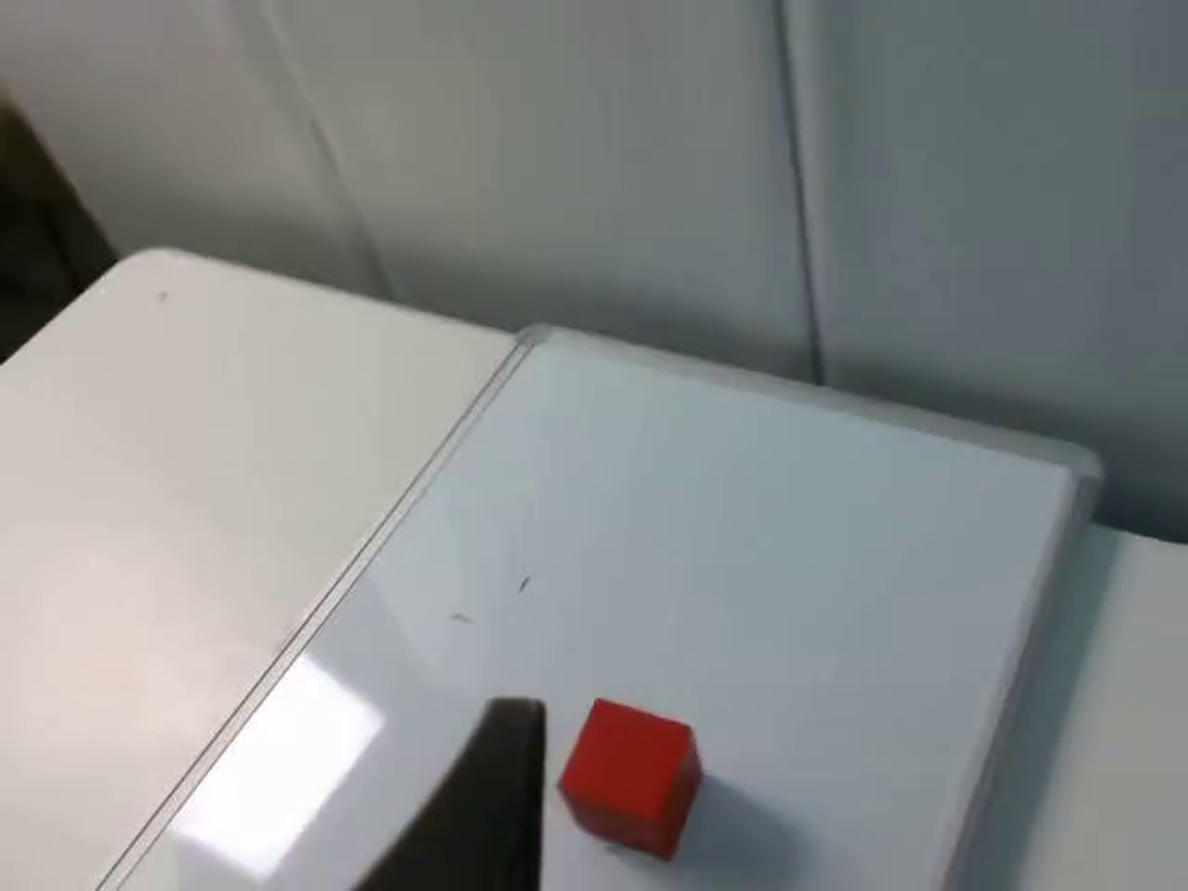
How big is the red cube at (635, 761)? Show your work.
Physical size ≈ 6.4 cm
Edges: (609, 840), (652, 715)
Apparent size = √((652 − 609)² + (840 − 715)²) = 132 px
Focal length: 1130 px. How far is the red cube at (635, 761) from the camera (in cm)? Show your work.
Distance = focal length × physical size / apparent size = 1130 × 6.4 / 132 = 54.8 cm
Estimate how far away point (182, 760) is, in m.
0.647
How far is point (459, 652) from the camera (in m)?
0.647
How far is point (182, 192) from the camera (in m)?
1.031
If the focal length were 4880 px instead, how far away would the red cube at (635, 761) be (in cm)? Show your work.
Distance = focal length × physical size / apparent size = 4880 × 6.4 / 132 = 236.6 cm
